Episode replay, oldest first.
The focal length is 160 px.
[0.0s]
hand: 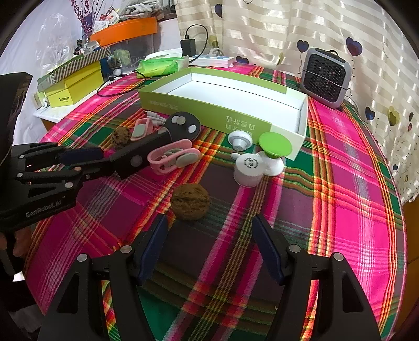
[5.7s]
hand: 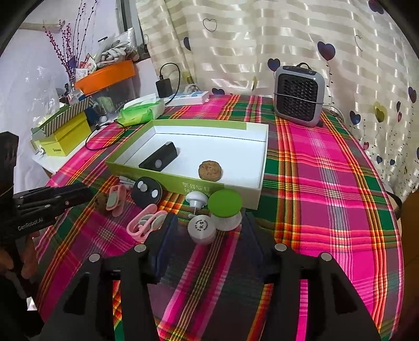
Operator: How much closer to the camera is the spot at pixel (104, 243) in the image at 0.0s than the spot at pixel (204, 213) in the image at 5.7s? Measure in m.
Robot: 0.074 m
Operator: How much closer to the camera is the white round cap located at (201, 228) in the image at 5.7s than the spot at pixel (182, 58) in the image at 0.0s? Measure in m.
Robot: 0.196 m
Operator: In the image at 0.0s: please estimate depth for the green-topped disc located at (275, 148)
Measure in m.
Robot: about 0.135 m
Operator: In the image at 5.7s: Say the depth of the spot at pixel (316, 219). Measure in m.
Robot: about 0.153 m
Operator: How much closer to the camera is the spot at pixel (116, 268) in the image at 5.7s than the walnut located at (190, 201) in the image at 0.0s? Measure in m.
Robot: 0.053 m
